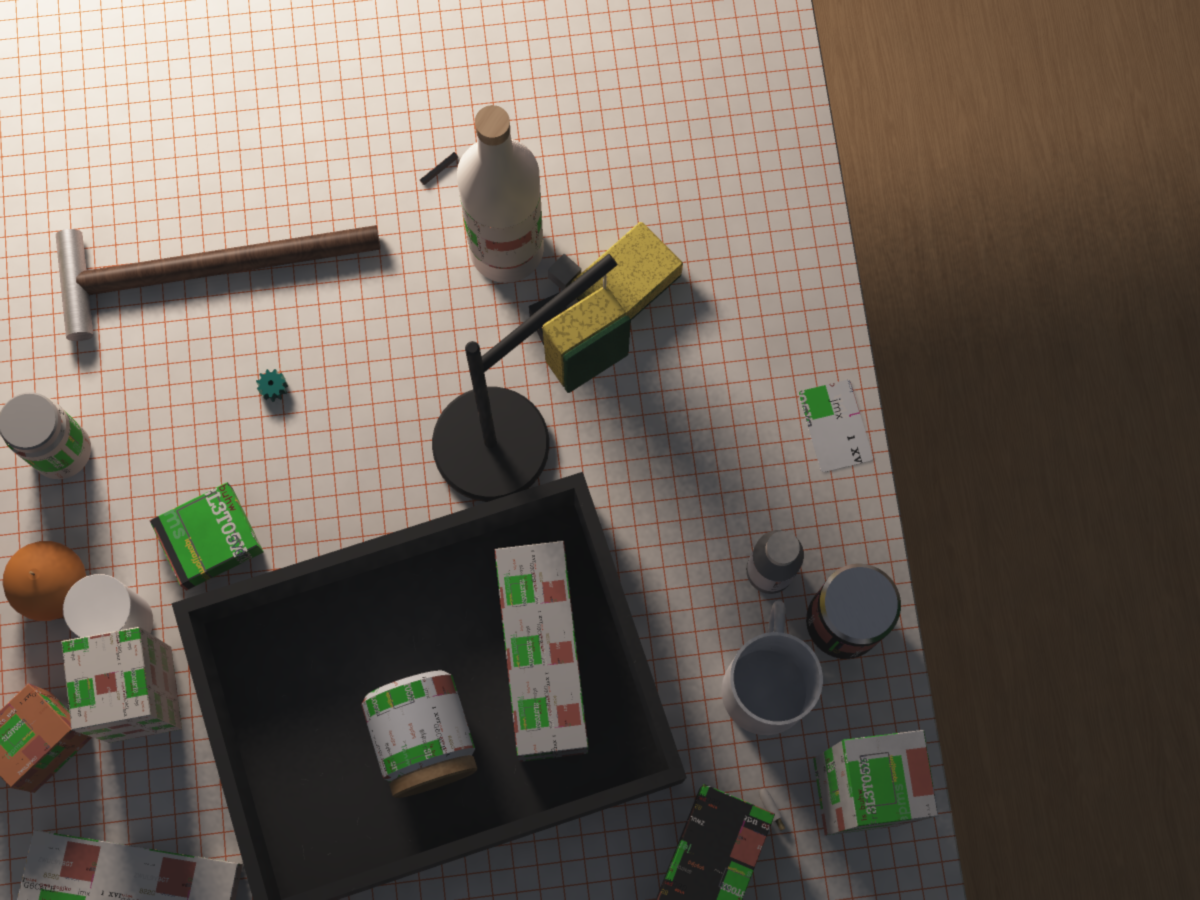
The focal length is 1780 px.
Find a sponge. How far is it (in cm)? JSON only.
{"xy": [638, 270], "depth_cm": 176.8}
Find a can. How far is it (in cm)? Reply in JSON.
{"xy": [853, 611], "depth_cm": 160.8}
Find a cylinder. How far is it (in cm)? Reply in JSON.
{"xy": [104, 607], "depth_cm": 162.2}
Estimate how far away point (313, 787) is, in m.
1.669
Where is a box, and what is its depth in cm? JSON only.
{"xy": [35, 738], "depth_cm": 160.8}
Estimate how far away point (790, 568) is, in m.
1.636
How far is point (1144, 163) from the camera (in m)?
2.572
